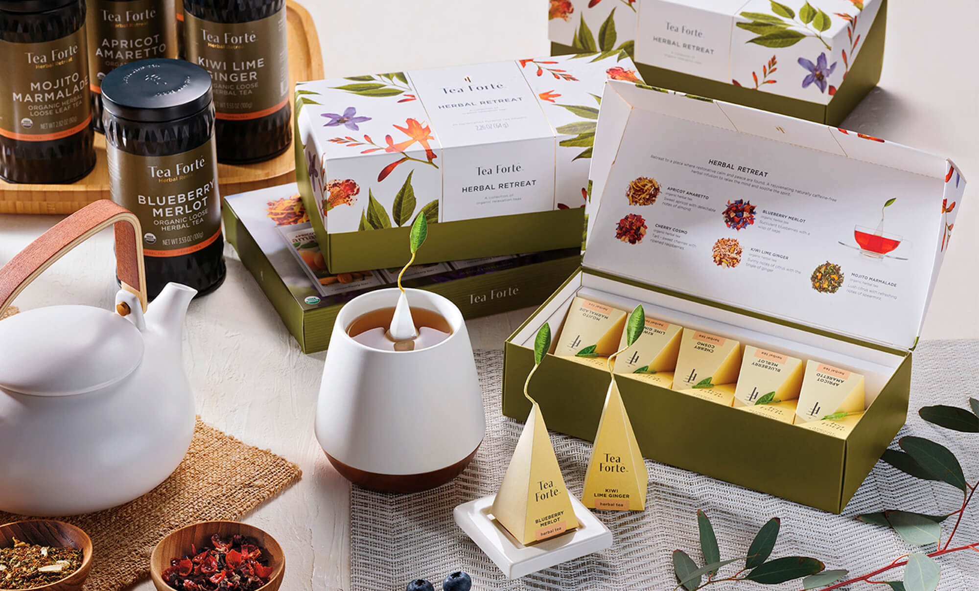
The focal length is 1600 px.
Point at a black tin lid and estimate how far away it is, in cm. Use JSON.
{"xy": [155, 90], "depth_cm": 90.0}
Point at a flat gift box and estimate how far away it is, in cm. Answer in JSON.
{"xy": [749, 281], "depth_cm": 89.9}
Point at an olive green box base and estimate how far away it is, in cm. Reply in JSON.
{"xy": [710, 428], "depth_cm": 82.5}
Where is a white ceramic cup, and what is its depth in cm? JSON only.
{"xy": [399, 401], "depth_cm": 78.2}
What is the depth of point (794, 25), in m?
1.076
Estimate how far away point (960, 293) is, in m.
0.995
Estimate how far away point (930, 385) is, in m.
0.910
